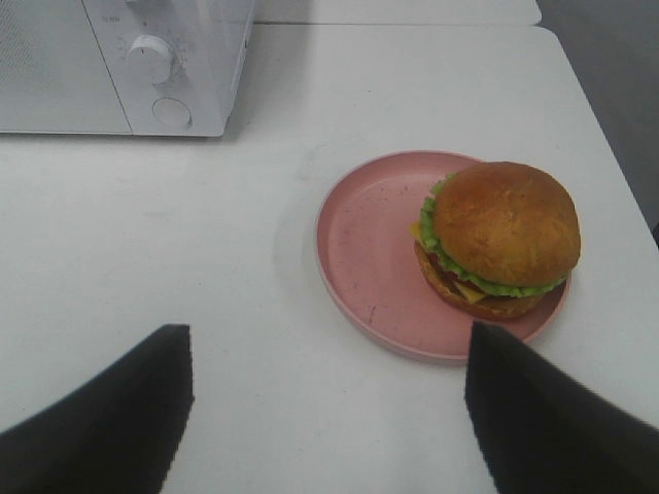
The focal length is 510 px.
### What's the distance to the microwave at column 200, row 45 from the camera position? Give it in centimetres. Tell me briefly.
44.5 cm from the camera.

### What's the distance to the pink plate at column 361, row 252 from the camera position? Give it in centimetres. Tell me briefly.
44.5 cm from the camera.

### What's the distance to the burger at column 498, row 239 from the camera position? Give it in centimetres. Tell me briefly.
34.5 cm from the camera.

